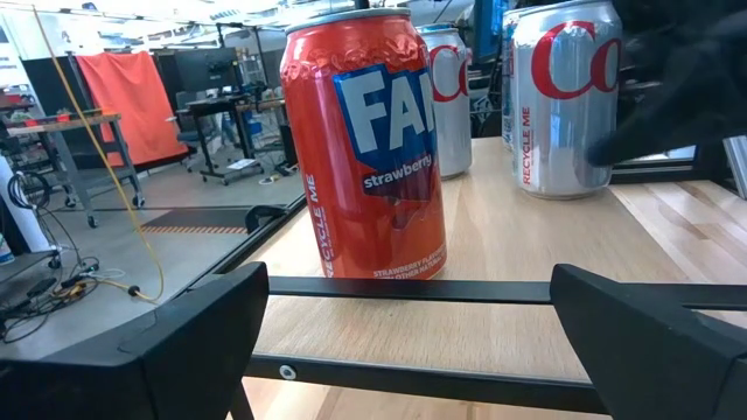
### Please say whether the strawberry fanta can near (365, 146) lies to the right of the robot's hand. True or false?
False

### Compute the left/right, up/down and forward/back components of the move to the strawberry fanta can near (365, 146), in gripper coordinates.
Left 1.5 centimeters, up 2.5 centimeters, forward 7.9 centimeters

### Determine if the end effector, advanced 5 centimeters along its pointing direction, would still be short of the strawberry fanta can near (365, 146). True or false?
True

